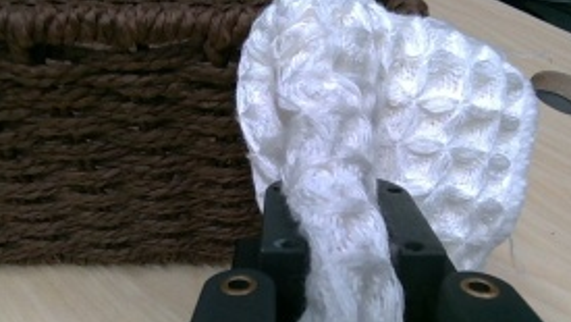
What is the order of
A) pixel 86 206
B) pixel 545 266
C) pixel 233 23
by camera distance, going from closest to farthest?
1. pixel 233 23
2. pixel 86 206
3. pixel 545 266

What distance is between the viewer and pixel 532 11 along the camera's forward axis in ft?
5.62

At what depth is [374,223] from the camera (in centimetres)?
7.7

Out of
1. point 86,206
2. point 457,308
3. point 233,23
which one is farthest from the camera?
point 86,206

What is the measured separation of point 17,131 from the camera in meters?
0.15

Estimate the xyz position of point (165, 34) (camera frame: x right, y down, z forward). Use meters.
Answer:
(-0.032, -0.034, 0.122)

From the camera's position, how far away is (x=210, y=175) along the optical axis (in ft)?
0.54

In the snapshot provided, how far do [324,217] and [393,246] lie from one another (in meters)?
0.01

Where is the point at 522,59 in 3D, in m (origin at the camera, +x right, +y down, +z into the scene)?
(0.182, -0.078, 0.348)

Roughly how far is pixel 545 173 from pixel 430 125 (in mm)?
202

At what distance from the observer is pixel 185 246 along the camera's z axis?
0.632ft

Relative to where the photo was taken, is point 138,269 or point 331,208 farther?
point 138,269

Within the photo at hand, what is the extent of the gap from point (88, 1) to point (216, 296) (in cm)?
34.0

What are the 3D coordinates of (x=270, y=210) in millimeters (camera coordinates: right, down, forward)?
(-3, 10, 87)

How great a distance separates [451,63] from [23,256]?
0.19 metres

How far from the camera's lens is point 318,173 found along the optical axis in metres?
0.08

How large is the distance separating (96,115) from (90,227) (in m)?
0.06

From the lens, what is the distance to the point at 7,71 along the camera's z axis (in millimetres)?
128

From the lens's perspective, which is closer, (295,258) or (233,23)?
(295,258)

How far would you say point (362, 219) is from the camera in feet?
0.25

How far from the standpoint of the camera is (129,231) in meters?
0.18
